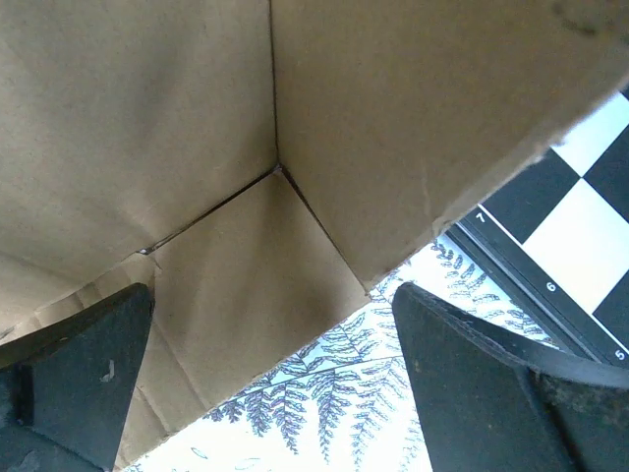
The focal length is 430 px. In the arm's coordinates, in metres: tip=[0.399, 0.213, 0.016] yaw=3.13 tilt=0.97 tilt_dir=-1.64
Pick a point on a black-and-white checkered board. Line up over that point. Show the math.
Black-and-white checkered board: at (590, 210)
Going straight down, the gripper lands at: (271, 292)
Error right in the image ~ 0.117 m
Error up in the image ~ 0.029 m
Image right, in the arm's axes = (cos(yaw), sin(yaw)) = (cos(3.13), sin(3.13)) = (-1.000, 0.012)
Image up, in the arm's axes = (-sin(yaw), cos(yaw)) = (-0.012, -1.000)
Move = error right * image right + error up * image up = 0.117 * (-1.000, 0.012) + 0.029 * (-0.012, -1.000) = (-0.117, -0.028) m
Target = tip + move = (0.399, 0.213) + (-0.117, -0.028) = (0.282, 0.185) m
Length of the move = sqrt((-0.117)**2 + (-0.028)**2) = 0.120 m
Lined up before moving (within 0.02 m)? 0.120 >= 0.02, so no
